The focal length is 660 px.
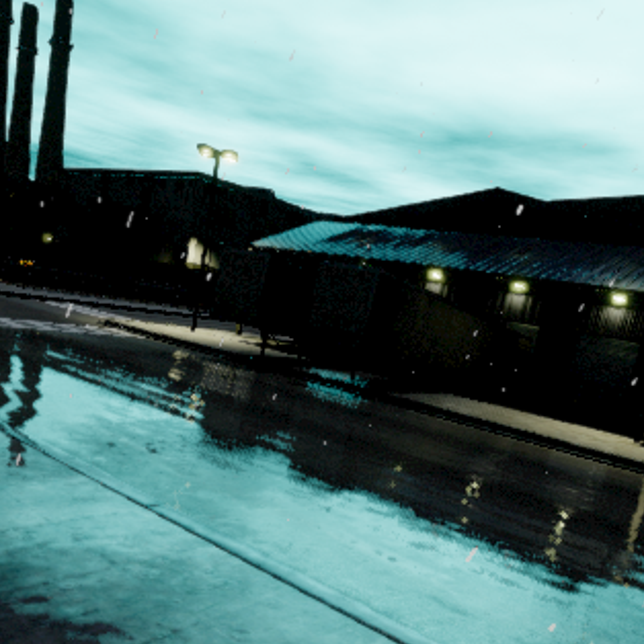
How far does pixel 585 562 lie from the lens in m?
9.57

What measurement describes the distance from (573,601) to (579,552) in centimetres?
227

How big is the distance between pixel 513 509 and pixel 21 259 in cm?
5130

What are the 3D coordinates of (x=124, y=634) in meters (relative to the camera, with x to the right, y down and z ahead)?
(-1.59, 2.51, 4.87)

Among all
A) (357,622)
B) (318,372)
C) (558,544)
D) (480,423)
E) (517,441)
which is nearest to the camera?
(357,622)

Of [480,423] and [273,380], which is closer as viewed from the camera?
[480,423]

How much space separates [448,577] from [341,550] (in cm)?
141

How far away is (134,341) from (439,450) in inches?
686

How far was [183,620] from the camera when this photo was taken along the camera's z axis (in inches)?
207

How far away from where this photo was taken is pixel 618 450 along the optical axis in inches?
802

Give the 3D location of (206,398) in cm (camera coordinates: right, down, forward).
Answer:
(-322, 222, 1795)

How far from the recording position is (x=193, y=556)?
21.7 feet

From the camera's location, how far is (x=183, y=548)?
22.3 feet

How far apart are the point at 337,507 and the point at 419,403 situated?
13.5 meters

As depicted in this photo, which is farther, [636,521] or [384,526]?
[636,521]

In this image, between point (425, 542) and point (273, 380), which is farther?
point (273, 380)

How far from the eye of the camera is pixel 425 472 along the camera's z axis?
13.7m

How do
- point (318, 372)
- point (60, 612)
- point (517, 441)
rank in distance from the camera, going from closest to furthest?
point (60, 612) < point (517, 441) < point (318, 372)

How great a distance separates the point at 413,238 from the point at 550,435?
62.3ft

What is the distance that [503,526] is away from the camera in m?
10.8

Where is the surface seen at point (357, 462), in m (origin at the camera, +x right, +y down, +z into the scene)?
(0.75, 3.02, 13.54)

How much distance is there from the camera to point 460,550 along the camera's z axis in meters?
9.12

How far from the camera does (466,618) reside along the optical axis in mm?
6897
